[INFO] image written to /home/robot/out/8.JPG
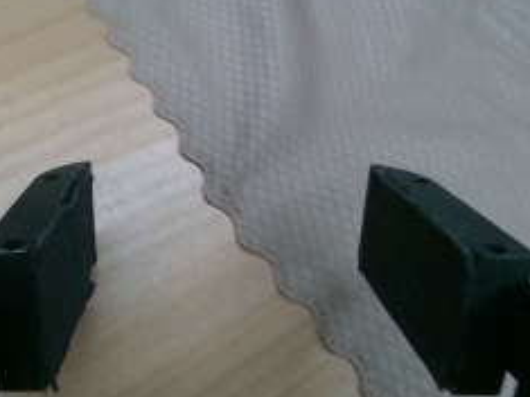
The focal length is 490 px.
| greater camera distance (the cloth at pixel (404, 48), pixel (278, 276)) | The cloth at pixel (404, 48) |
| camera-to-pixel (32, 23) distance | 13cm |
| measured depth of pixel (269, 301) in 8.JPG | 11cm |
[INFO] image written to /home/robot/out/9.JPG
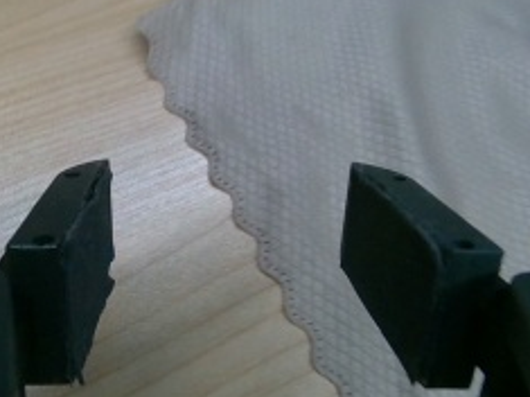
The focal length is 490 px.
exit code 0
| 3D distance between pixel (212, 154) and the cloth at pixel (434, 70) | 9cm |
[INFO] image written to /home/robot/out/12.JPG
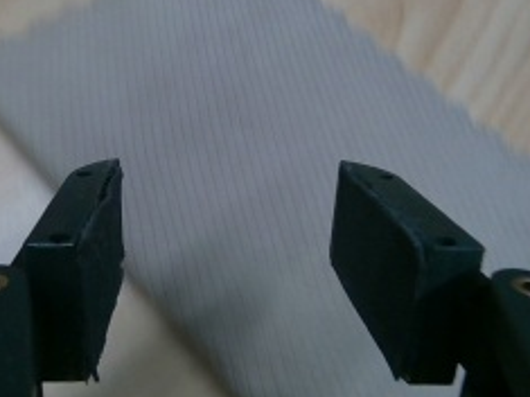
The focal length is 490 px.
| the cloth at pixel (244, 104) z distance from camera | 16cm |
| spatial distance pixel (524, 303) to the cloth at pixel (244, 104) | 11cm |
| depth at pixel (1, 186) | 14cm |
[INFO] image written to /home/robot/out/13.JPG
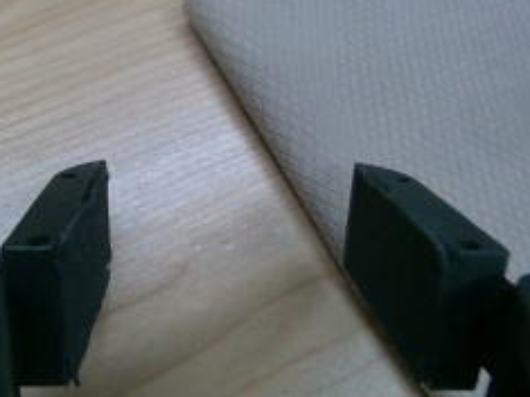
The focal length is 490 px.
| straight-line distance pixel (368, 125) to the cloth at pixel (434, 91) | 3cm |
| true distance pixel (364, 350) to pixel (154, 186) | 6cm |
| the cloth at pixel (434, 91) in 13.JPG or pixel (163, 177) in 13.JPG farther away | The cloth at pixel (434, 91) in 13.JPG |
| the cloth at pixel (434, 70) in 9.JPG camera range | 18cm |
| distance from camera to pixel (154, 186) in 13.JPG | 11cm |
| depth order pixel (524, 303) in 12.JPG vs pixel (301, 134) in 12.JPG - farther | Pixel (301, 134) in 12.JPG |
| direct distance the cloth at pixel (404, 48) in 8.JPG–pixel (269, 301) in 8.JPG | 9cm |
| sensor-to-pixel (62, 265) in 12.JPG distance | 7cm |
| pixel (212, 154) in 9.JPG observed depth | 14cm |
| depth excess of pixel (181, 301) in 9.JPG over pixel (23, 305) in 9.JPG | 6cm |
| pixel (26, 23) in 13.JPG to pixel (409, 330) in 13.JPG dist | 12cm |
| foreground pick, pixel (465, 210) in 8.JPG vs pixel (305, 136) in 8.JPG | Pixel (465, 210) in 8.JPG |
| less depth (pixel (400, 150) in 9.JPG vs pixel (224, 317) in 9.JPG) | Pixel (224, 317) in 9.JPG |
